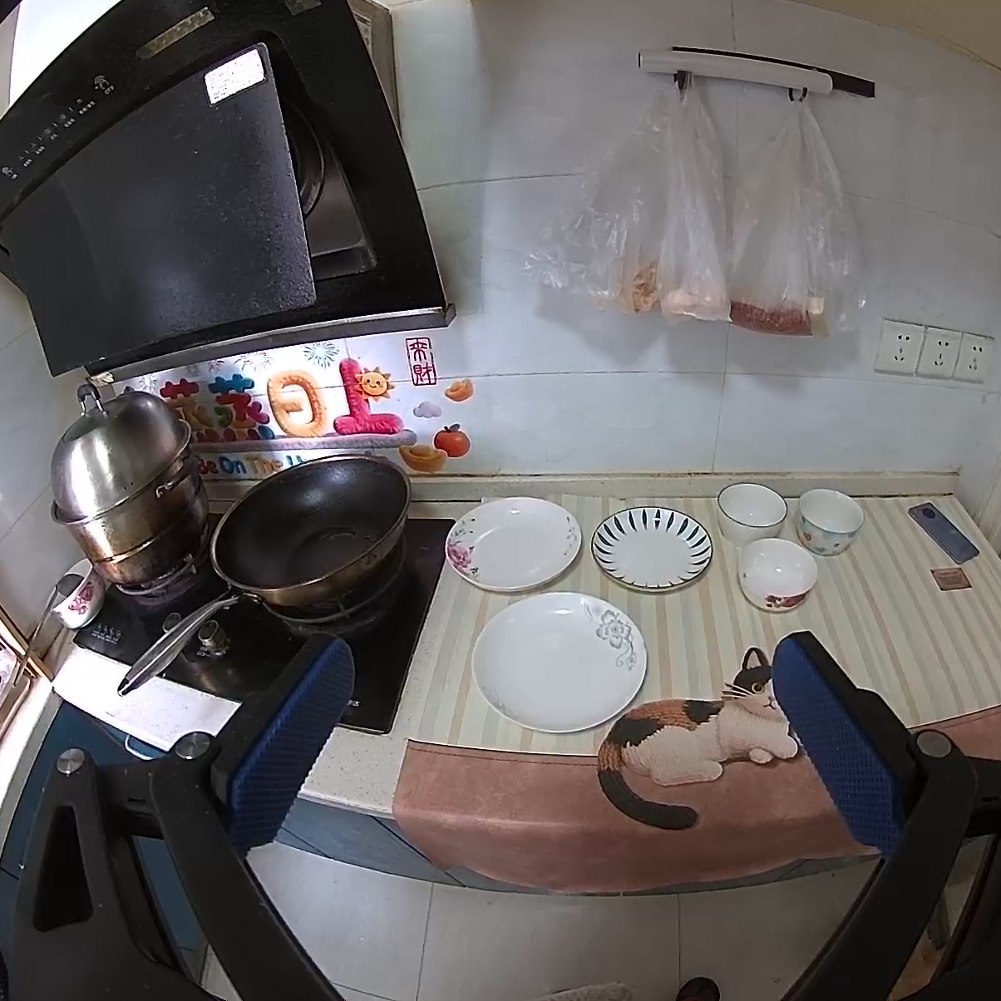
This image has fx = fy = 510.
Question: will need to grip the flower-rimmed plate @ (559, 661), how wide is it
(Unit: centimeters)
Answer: Looks like 22.0 cm.

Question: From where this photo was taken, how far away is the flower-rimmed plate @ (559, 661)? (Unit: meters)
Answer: The depth is 0.619 m.

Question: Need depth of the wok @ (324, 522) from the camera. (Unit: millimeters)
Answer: Roughly 743 mm from the viewpoint.

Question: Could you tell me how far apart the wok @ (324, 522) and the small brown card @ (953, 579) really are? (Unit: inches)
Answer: approx 40.9 in

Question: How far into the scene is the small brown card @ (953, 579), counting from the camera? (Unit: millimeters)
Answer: Approximately 659 mm.

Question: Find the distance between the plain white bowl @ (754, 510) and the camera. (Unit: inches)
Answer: Around 30.9 in.

